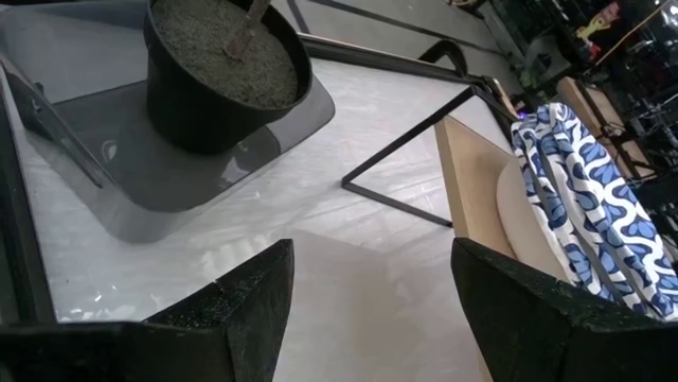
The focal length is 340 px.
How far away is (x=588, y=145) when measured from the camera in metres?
0.218

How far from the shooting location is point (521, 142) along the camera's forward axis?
0.243 meters

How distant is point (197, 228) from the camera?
278 millimetres

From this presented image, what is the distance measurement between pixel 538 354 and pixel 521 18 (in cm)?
408.7

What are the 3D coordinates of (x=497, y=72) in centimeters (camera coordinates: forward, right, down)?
(344.9, 157.0, -122.8)

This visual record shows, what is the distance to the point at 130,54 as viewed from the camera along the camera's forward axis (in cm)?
28.6

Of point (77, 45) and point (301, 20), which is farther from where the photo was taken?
point (301, 20)

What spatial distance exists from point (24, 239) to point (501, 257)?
0.853 feet

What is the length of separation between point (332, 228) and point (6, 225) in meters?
0.248

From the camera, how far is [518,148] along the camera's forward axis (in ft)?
0.795

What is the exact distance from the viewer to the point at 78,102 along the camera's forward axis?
0.258 meters

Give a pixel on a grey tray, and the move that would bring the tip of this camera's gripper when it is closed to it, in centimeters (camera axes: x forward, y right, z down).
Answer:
[213,180], offset (18.7, -12.2, -3.1)

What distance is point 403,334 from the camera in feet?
1.171

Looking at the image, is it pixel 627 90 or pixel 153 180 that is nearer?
pixel 153 180

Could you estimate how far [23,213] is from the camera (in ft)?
0.686

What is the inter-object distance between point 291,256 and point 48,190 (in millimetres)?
225

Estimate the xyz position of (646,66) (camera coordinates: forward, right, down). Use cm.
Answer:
(287.9, 258.2, -108.3)

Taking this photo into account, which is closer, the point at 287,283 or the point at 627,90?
the point at 287,283
